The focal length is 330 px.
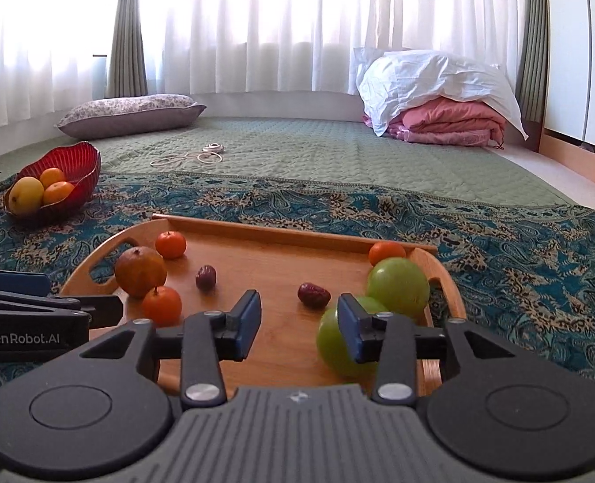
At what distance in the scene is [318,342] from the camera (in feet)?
0.76

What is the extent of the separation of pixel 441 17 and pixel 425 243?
4.988 feet

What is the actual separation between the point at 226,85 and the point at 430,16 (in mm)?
1150

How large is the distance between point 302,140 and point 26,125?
123.2 centimetres

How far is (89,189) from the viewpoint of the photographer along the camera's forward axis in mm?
489

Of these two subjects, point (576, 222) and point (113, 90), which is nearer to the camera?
point (576, 222)

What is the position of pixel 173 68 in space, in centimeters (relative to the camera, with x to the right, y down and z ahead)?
(-70.2, -96.1, 156.9)

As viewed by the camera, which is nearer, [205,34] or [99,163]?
[99,163]

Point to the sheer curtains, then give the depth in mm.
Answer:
(282, 13), 1377 mm

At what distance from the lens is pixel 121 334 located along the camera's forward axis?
0.258 feet

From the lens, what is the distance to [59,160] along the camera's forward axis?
1.780ft

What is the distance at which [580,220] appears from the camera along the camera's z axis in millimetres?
511

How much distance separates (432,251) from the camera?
15.12 inches

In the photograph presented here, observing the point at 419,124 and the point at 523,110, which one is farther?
the point at 523,110

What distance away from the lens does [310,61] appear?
1.50 meters

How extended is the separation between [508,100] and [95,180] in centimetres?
152.4

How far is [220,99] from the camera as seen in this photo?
164.1 centimetres

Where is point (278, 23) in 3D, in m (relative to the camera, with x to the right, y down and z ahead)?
(-0.102, -1.105, 1.410)
